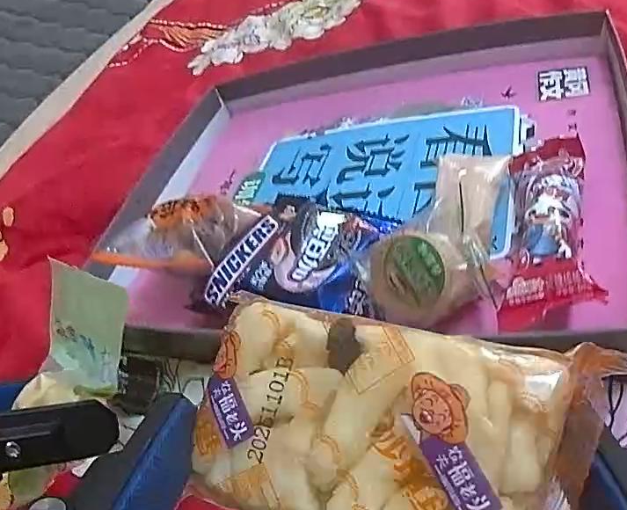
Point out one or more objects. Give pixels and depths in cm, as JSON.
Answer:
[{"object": "pink floor", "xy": [608, 188], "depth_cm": 21.8}, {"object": "red pack", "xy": [548, 220], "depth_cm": 18.1}, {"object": "green pack", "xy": [82, 325], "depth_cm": 17.8}, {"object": "wide orange-edged bread snack pack", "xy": [381, 448], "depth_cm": 9.2}]

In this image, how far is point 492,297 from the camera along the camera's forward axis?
20.1 centimetres

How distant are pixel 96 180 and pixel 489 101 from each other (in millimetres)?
322

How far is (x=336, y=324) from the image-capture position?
0.11 m

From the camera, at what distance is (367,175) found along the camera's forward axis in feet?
0.99

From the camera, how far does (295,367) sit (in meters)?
0.11

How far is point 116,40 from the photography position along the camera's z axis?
803 millimetres

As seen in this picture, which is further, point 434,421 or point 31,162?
point 31,162

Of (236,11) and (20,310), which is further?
(236,11)

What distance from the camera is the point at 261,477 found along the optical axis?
0.330 feet

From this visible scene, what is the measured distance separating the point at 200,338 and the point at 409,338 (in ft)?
0.50

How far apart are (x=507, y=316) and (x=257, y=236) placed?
5.66 inches

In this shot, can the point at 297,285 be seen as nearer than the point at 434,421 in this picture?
No

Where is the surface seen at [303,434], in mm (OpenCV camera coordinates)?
(-2, 35, 100)

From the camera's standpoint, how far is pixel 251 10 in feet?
1.93

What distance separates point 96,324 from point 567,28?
300mm

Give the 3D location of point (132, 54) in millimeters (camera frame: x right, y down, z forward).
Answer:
(-241, -257, 643)

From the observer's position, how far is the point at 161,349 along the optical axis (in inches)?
10.43
